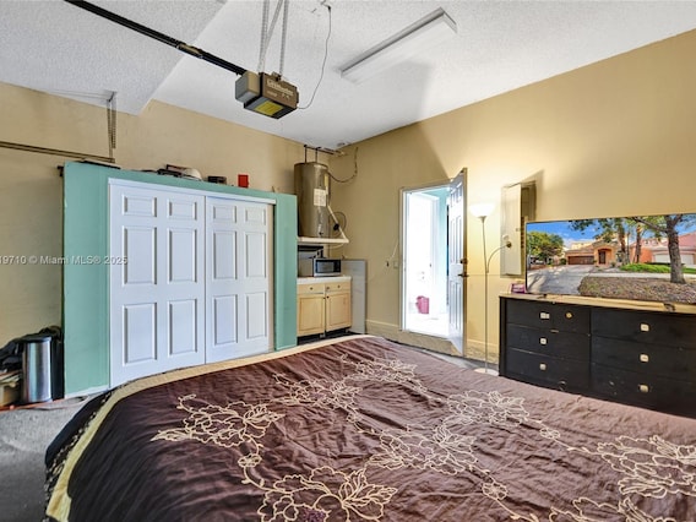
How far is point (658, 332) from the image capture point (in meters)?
2.22

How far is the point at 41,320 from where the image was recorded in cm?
317

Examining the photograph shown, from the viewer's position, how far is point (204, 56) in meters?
2.37

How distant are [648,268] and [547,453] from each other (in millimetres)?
2441

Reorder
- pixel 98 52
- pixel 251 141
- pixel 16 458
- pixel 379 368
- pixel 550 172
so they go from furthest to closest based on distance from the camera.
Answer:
1. pixel 251 141
2. pixel 550 172
3. pixel 98 52
4. pixel 16 458
5. pixel 379 368

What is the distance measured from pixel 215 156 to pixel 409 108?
8.06 feet

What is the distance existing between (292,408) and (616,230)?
2.96m

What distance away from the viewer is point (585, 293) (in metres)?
2.79

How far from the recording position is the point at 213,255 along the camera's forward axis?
362 centimetres

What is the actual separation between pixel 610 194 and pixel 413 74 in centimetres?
209

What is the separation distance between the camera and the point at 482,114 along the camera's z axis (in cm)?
362

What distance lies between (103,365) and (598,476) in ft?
11.4

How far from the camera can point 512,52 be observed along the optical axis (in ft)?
8.88

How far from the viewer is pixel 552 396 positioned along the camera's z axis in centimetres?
129

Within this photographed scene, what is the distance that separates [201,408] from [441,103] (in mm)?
3749

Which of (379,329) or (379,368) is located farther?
(379,329)

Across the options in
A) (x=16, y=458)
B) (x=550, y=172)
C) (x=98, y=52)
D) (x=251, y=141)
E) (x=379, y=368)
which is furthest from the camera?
(x=251, y=141)

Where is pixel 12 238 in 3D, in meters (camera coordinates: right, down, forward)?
(-2.95, -0.20, 3.03)

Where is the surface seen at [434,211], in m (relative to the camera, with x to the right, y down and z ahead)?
(1.64, -0.93, 6.07)

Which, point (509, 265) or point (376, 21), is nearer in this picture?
point (376, 21)

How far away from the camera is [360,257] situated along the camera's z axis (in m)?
5.01

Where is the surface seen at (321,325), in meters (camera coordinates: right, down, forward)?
(-0.36, 0.92, 4.69)
